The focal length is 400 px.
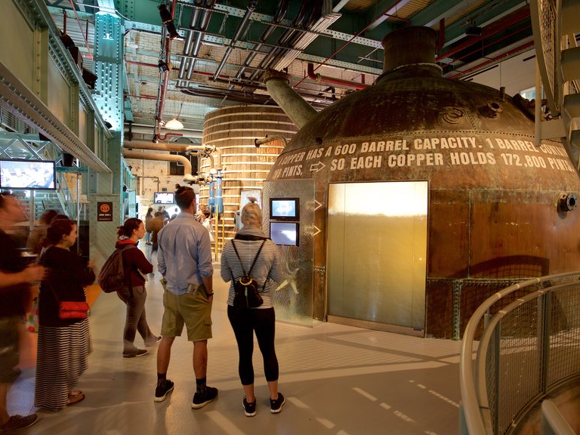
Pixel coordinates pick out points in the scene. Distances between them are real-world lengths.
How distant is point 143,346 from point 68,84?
3.92 meters

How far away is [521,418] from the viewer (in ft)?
11.4

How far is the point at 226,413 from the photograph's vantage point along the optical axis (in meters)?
3.74

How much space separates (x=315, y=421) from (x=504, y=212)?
4058 mm

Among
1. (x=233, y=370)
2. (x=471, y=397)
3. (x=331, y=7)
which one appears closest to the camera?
(x=471, y=397)

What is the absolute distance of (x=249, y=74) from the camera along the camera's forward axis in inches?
581

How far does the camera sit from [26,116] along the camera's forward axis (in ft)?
14.2

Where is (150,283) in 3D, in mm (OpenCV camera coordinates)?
(-3434, 1633, 10012)

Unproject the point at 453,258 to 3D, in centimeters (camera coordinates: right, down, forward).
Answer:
(239, 60, 580)

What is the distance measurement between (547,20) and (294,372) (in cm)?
470

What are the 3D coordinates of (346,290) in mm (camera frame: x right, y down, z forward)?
(954, 1228, 6744)

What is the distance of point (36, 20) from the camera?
4.01 meters

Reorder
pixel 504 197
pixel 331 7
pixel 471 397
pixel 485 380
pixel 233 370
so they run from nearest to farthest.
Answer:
pixel 471 397 → pixel 485 380 → pixel 233 370 → pixel 504 197 → pixel 331 7

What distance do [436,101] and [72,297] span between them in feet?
19.4

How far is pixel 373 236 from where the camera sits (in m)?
6.53

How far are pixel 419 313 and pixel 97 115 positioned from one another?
747 cm

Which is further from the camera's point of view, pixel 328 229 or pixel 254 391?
pixel 328 229

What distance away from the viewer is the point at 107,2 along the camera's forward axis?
9114 mm

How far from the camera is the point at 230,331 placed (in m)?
6.18

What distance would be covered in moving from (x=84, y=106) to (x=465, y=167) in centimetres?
664

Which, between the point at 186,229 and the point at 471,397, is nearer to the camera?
the point at 471,397

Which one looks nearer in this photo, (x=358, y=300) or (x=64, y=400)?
(x=64, y=400)

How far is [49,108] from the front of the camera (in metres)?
4.55
